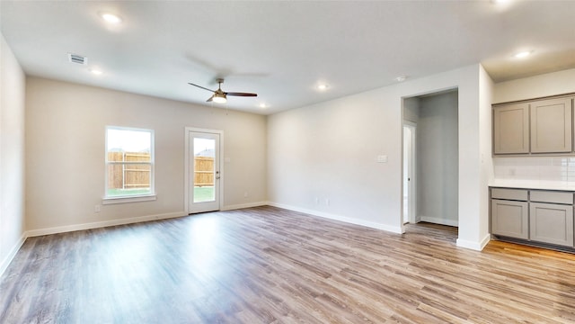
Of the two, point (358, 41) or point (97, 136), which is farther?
point (97, 136)

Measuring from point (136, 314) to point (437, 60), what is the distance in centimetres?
456

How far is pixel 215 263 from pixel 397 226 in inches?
127

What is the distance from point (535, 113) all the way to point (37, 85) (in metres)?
8.34

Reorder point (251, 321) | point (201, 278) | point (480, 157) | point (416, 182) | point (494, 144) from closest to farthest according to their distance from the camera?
point (251, 321) < point (201, 278) < point (480, 157) < point (494, 144) < point (416, 182)

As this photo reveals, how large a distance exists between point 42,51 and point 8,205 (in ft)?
6.73

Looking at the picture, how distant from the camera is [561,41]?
2980 mm

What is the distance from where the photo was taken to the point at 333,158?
570 centimetres

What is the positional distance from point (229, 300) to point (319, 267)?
3.85 ft

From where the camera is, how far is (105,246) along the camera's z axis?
385 cm

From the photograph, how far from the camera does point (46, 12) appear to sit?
2.44 meters

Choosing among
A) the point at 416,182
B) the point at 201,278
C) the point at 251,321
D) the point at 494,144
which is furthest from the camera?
the point at 416,182

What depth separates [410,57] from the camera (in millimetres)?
3418

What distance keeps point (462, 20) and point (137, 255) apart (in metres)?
4.80

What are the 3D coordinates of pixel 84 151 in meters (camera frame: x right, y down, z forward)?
(-3.89, -0.20, 4.83)

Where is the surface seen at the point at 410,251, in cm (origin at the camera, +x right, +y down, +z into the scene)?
(176, 128, 360)

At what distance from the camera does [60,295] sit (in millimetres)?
2428

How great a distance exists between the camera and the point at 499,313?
2.13 m

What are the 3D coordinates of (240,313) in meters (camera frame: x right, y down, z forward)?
(-0.40, 1.30, 2.15)

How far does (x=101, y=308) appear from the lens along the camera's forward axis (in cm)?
222

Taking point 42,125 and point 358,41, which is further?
point 42,125

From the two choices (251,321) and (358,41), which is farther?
(358,41)

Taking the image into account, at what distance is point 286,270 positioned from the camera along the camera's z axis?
118 inches
